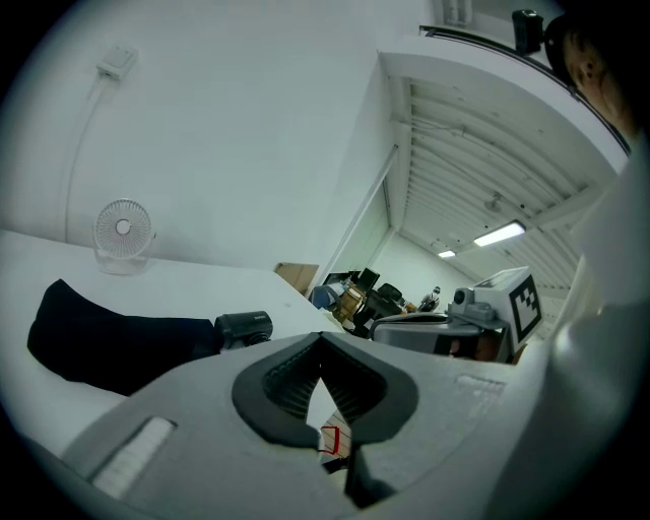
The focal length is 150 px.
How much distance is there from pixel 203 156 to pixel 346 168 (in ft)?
3.291

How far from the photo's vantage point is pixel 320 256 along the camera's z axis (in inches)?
61.24

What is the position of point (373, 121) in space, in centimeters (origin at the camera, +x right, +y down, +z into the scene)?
(43.2, -114.0, 98.9)

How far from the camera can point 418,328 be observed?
12.1 centimetres

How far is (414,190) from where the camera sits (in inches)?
104.70

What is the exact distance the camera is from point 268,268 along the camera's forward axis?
3.298 feet

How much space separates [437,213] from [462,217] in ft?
2.058

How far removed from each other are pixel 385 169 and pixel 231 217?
1814 millimetres

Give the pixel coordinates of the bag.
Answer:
[111, 345]

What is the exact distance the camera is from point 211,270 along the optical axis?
0.498 meters

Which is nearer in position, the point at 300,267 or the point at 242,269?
the point at 242,269

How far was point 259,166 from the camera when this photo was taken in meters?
0.582

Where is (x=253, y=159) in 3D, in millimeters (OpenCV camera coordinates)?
(-282, -410, 545)

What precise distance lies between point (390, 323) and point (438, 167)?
261.2 cm

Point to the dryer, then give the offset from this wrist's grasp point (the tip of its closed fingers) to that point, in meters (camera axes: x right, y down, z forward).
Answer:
[244, 328], offset (-0.167, 0.092, 0.172)

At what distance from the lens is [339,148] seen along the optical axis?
0.909 m

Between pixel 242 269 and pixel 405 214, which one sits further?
pixel 405 214

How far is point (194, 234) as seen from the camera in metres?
0.506

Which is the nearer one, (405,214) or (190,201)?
(190,201)
